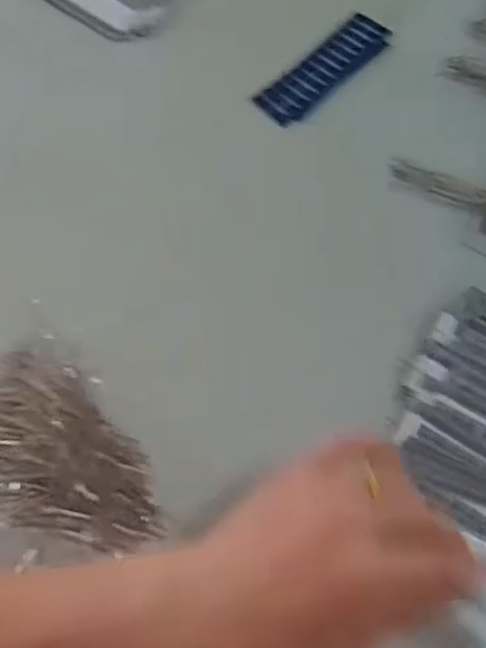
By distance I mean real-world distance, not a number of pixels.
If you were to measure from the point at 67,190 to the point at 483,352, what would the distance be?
353mm

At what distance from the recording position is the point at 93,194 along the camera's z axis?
0.612m

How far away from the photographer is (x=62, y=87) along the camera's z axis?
1.970 feet

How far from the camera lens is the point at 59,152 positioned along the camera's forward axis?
23.92 inches

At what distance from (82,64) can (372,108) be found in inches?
9.59

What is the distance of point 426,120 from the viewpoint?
1.818ft

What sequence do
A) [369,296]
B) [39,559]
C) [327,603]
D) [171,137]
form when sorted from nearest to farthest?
[327,603], [39,559], [369,296], [171,137]

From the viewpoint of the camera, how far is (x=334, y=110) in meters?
0.562

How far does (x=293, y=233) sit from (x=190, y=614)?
32.2 centimetres

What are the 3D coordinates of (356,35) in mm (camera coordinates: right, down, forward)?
(95, -242, 586)

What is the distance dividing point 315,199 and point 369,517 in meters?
0.303

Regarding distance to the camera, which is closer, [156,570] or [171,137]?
[156,570]

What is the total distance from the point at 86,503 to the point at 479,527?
0.225 metres

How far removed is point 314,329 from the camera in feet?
1.865

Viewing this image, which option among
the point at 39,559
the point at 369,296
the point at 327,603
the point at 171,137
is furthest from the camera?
the point at 171,137

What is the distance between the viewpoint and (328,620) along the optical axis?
1.032ft

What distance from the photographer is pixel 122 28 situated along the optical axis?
0.595m

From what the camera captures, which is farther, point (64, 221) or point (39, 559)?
point (64, 221)

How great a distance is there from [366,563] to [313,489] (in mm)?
49

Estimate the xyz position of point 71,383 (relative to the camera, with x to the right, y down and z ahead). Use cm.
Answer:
(-10.4, 3.4, 47.2)

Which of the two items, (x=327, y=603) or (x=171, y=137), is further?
(x=171, y=137)

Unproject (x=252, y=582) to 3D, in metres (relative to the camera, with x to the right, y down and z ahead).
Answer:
(0.005, 0.104, 0.324)

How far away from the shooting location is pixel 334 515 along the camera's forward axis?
13.11 inches
